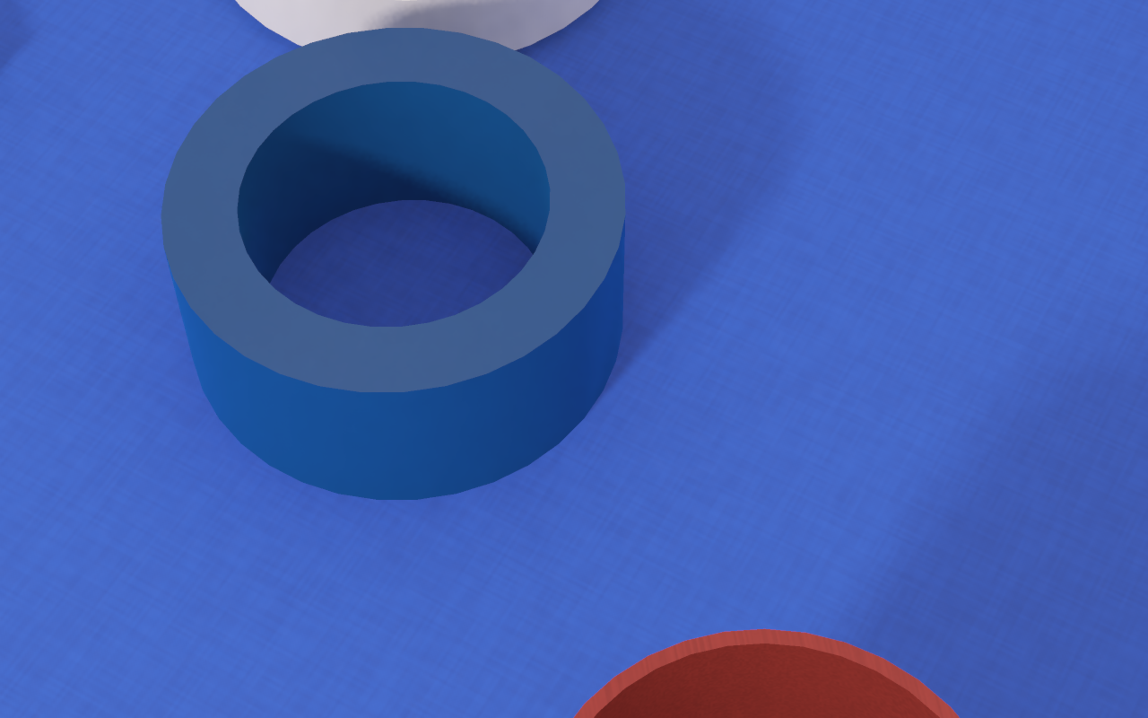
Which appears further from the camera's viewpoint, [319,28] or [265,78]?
[319,28]

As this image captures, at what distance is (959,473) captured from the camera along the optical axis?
54.8 centimetres

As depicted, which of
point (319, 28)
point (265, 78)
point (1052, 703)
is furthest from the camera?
point (319, 28)

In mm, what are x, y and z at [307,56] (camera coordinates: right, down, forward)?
(-68, -77, 562)

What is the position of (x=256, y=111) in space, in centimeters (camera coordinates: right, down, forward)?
(-7.9, -6.2, 55.2)

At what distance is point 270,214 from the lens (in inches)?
22.32

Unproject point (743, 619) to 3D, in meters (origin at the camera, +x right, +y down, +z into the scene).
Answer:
(0.040, 0.062, 0.525)

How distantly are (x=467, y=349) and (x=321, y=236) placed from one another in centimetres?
9.5

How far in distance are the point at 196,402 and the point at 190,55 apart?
11.9 centimetres

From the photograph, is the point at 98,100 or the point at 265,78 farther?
the point at 98,100

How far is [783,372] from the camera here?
0.565 m

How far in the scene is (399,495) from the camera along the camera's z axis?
21.35 inches

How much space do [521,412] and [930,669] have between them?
0.114 meters

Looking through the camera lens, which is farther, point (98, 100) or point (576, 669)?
point (98, 100)

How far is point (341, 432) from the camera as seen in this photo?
520mm

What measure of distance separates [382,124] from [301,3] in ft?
0.193

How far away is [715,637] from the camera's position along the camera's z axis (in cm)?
41.0

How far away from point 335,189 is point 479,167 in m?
0.039

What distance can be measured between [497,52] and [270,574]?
144 millimetres

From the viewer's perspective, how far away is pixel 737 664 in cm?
41.3

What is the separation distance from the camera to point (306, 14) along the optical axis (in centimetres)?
61.1

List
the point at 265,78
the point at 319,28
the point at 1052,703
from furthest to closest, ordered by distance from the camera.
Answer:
the point at 319,28
the point at 265,78
the point at 1052,703

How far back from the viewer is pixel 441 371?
0.507 metres
